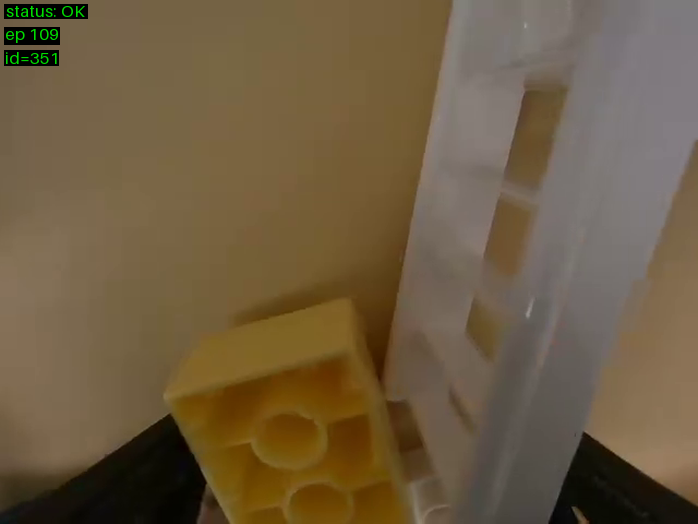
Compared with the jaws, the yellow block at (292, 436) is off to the left.
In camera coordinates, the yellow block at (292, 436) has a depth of 70 mm.
